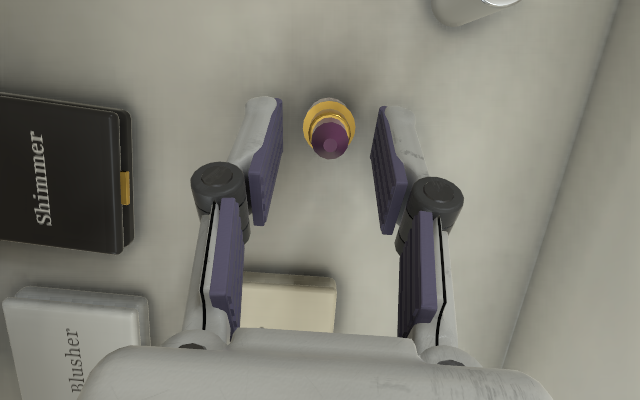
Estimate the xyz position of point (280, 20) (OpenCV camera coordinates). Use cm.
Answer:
(-1.7, -7.7, 15.6)

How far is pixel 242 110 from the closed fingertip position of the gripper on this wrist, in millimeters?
56

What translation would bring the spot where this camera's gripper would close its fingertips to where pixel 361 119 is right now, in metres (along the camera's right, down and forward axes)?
(0.016, -0.019, 0.033)

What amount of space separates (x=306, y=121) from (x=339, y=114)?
2.0cm

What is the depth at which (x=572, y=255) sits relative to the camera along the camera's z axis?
0.164 m

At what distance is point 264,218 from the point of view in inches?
4.73

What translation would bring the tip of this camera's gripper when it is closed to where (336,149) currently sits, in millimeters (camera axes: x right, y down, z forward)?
(2, 4, -29)

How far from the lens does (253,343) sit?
0.200 feet

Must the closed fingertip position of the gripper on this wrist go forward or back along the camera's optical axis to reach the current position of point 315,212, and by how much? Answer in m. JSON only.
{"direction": "forward", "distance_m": 0.048}

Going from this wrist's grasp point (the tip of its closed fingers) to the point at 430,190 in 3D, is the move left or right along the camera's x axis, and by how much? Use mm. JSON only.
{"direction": "right", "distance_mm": 28}

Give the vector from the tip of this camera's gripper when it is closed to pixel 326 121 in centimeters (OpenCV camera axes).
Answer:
(-0.1, -0.6, -2.2)

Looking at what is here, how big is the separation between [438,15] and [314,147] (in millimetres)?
87

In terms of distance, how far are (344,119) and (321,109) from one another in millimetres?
18

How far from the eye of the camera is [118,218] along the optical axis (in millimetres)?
168

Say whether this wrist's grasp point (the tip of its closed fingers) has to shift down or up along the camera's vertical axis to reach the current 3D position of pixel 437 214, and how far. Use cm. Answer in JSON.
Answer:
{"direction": "down", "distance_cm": 2.2}

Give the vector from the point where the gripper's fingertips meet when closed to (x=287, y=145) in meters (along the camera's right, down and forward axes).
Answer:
(-0.018, -0.007, 0.038)

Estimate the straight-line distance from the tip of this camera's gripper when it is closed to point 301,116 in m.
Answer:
0.041

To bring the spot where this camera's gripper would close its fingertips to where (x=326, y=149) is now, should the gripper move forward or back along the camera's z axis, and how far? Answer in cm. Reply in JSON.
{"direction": "back", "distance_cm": 3.0}

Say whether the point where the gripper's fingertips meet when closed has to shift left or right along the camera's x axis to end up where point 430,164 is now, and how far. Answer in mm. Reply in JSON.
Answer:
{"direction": "right", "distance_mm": 50}

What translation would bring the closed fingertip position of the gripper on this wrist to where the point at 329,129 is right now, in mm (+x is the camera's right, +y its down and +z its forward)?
(0, -2, -28)
